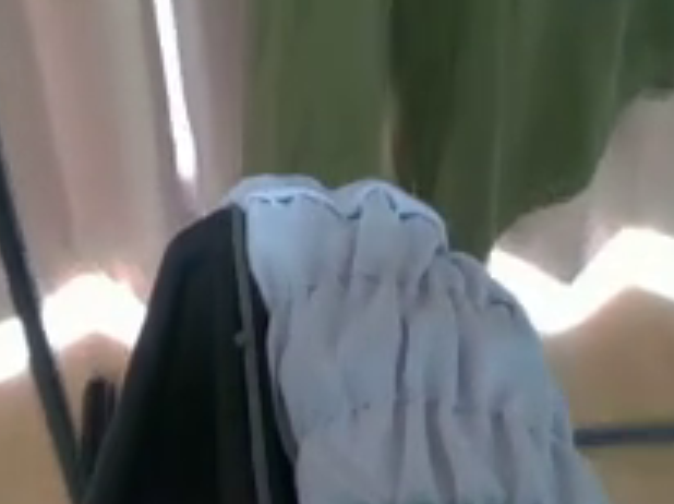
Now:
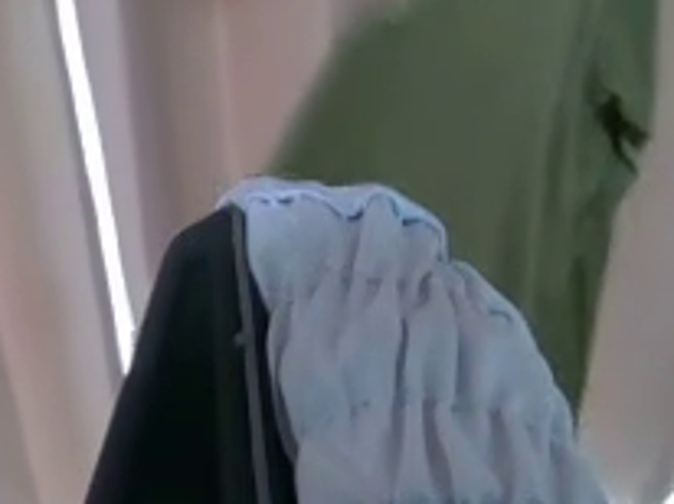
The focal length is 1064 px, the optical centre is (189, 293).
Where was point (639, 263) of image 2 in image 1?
out of view
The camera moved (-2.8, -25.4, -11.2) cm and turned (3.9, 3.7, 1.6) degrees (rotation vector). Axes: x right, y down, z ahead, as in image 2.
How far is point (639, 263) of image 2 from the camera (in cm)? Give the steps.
Same point in image 1: out of view, so can't triangulate
Estimated depth ≈ 105.6 cm
